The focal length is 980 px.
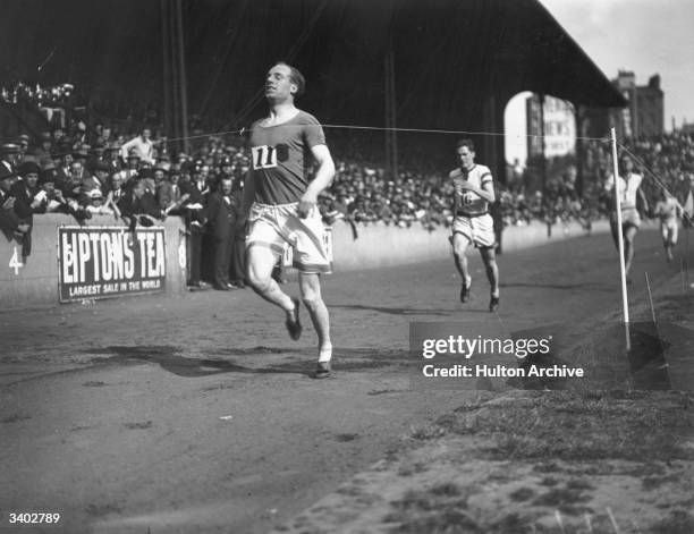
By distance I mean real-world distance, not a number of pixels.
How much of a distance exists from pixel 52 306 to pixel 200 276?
3.98m

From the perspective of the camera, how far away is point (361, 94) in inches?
625

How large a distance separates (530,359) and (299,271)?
156cm

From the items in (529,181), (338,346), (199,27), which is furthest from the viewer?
(529,181)

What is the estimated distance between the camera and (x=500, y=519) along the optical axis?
10.1 ft

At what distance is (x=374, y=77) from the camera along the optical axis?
1775 cm

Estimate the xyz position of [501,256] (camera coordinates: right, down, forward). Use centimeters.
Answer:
(438, -29, 2764)

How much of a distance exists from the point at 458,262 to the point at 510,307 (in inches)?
34.7

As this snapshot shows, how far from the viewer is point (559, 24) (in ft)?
22.9

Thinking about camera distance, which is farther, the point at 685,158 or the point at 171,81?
the point at 171,81

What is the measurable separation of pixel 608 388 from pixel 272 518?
2.78 m

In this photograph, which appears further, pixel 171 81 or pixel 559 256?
pixel 559 256

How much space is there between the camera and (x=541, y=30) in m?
10.2

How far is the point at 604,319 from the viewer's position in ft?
30.7

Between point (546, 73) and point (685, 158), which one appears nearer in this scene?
point (685, 158)

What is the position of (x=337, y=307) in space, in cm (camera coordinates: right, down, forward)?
(-12, 50, 1208)

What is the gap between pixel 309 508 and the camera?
127 inches

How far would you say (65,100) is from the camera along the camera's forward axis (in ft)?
55.9

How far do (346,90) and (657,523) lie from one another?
11.6 m

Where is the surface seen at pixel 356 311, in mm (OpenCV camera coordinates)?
(113, 520, 11500)

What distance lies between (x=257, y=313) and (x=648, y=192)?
6.36 metres

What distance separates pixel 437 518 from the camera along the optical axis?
3.08 m

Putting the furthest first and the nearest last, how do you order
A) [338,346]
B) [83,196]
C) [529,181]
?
[529,181] → [83,196] → [338,346]
